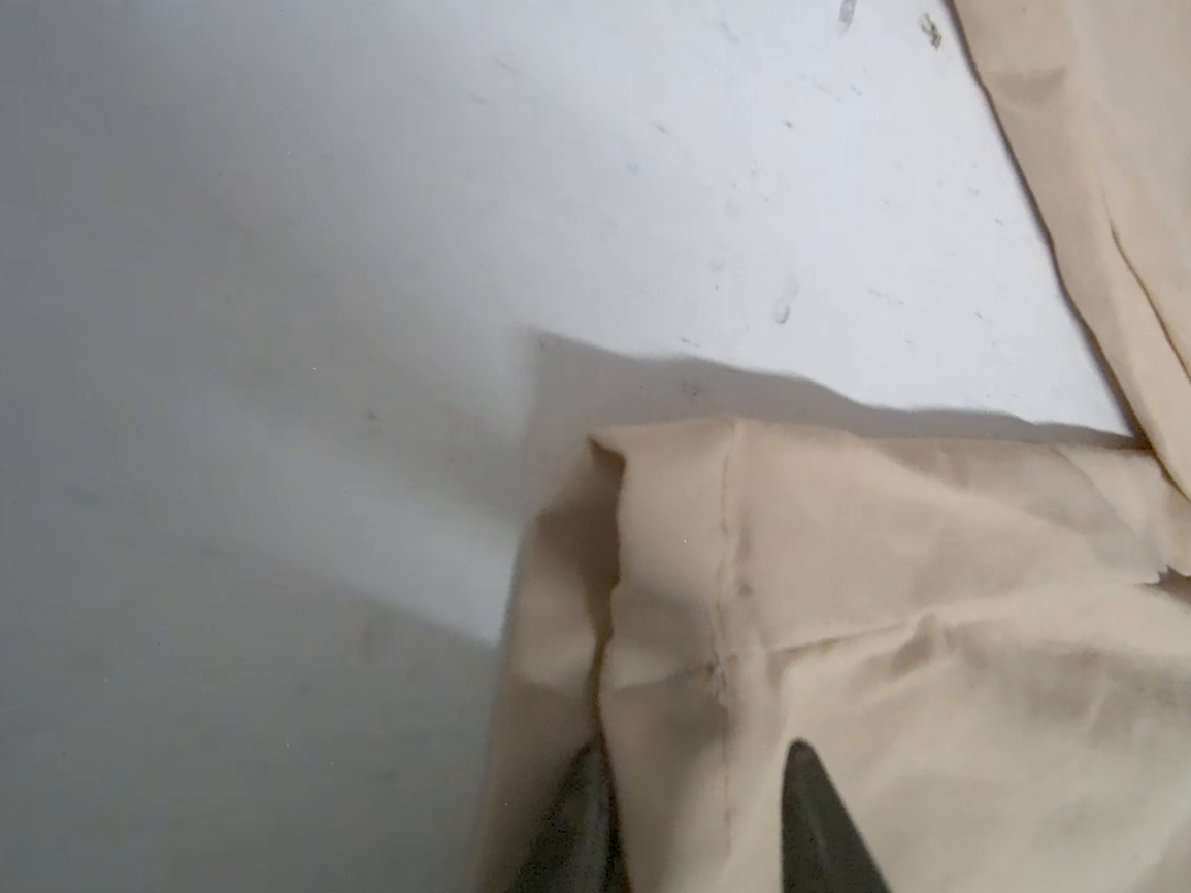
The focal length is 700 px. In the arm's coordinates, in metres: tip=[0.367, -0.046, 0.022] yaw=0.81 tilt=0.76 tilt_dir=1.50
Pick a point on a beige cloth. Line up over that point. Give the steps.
Beige cloth: at (1105, 665)
Going straight down, the gripper lands at: (687, 779)
Gap right in the image ≈ 0.112 m
Gap up in the image ≈ -0.011 m, ignoring height (the point only appears above the landing spot because of the viewpoint)
Image right, in the arm's axes = (cos(yaw), sin(yaw)) = (cos(0.81), sin(0.81)) = (0.689, 0.724)
Image up, in the arm's axes = (-sin(yaw), cos(yaw)) = (-0.724, 0.689)
Move = gap right · image right + gap up · image up = 0.112 · (0.689, 0.724) + (-0.011) · (-0.724, 0.689) = (0.085, 0.074) m
Target = tip + move = (0.367, -0.046) + (0.085, 0.074) = (0.452, 0.028) m
Length of the move = √(0.085² + 0.074²) = 0.113 m
Lined up before moving (within 0.02 m)? 0.113 ≥ 0.02, so no
